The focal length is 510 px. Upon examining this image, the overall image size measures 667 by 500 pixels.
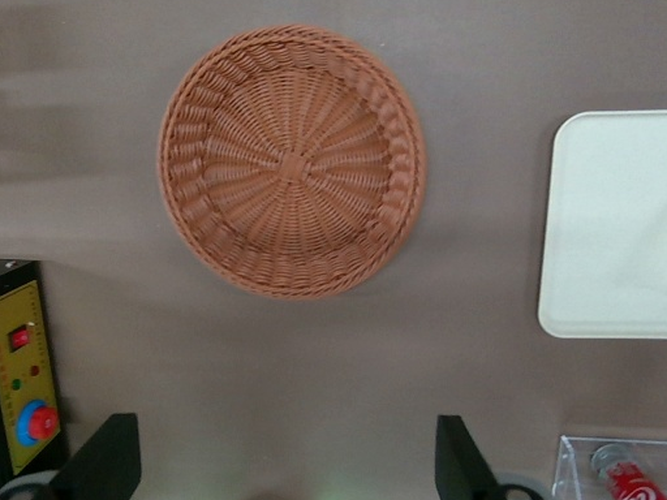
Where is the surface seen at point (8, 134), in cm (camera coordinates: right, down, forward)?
(-40.3, -14.3, 62.1)

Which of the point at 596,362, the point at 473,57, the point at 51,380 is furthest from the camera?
the point at 51,380

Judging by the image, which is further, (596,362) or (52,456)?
(52,456)

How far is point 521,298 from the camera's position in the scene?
2.022 ft

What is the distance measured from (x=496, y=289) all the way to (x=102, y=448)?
55.5cm

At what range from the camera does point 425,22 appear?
54.8 cm

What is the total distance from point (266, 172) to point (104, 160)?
20.5 centimetres

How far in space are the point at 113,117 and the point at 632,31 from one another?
584 mm

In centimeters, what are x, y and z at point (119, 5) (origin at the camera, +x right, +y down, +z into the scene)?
(-24.2, -27.6, 57.1)

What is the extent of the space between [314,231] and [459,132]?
0.200m

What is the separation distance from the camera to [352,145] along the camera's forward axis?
0.572m

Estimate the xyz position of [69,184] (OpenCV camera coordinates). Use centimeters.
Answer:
(-33.1, -8.3, 63.1)

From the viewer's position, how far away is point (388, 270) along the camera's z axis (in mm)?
622

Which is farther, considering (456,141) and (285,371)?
(285,371)

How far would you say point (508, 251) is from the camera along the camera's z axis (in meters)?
0.603

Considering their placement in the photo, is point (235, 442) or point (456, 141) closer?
point (456, 141)

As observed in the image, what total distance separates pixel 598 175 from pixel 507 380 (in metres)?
0.274

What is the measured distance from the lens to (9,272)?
60.4cm

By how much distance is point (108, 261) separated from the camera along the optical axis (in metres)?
0.653

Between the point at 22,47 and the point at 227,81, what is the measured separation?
10.17 inches

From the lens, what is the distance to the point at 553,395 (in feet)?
2.115

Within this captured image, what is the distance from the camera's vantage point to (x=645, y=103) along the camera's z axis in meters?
0.548

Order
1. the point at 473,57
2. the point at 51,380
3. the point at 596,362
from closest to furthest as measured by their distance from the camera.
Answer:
the point at 473,57
the point at 596,362
the point at 51,380
